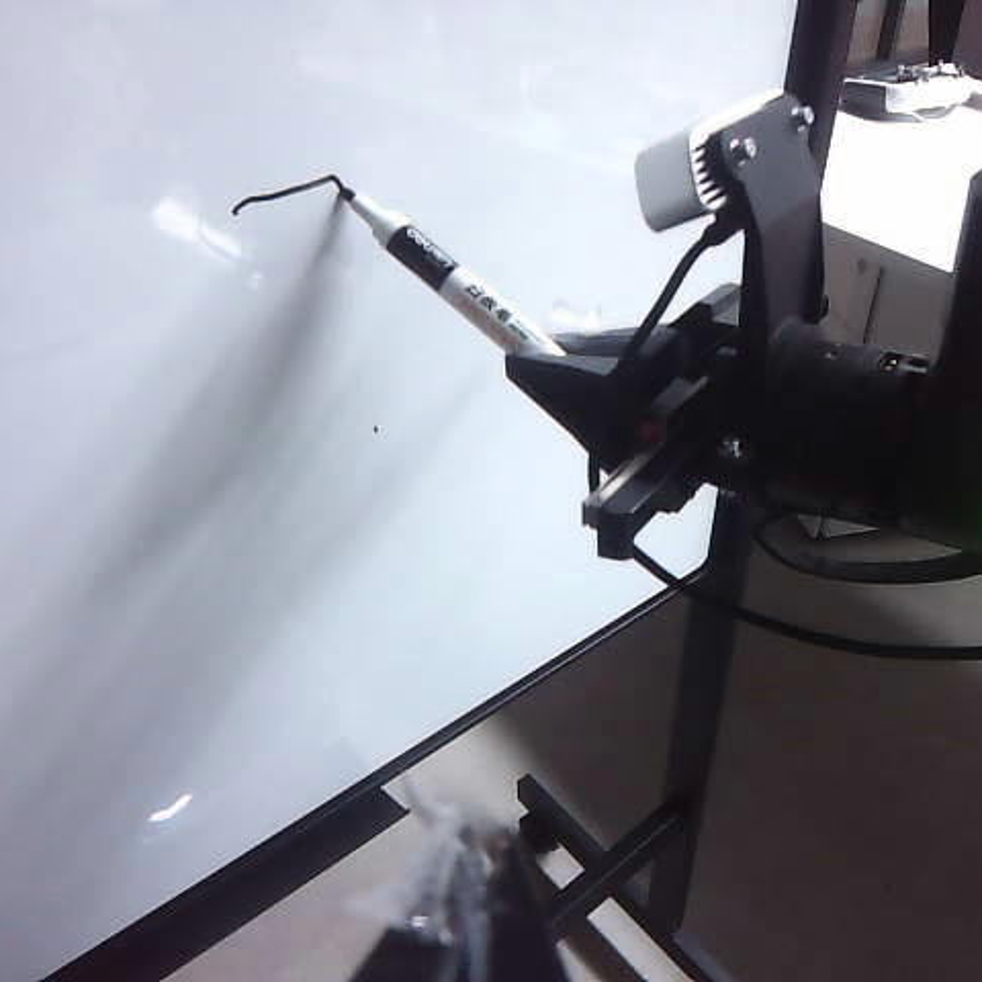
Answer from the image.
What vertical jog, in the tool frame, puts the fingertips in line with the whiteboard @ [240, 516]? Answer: down 0.132 m
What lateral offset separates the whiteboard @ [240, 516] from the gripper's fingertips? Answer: left 0.141 m
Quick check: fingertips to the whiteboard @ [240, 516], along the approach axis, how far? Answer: around 0.294 m
